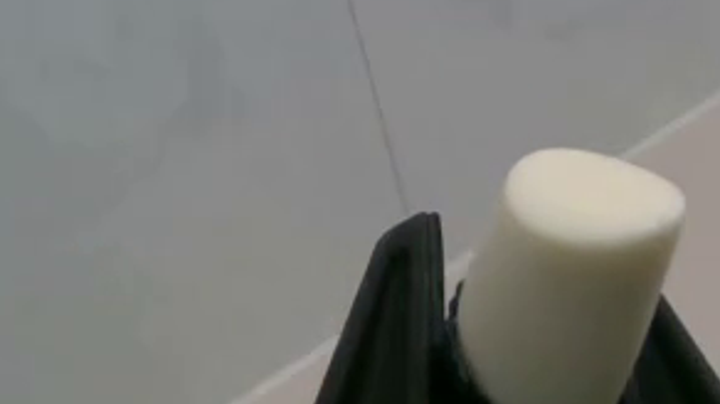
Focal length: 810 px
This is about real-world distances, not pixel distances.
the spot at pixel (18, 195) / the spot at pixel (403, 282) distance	21 in
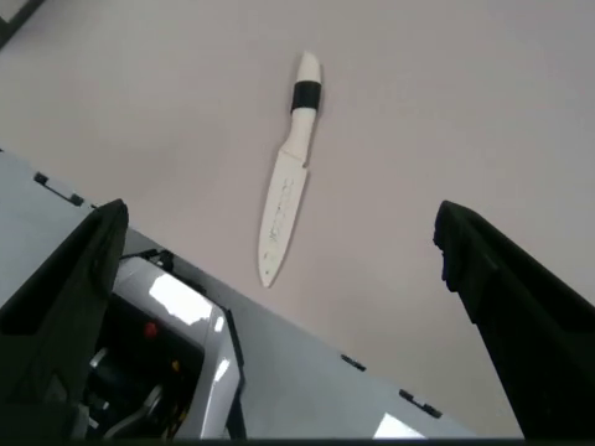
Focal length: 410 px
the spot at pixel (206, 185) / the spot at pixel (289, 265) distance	4 in
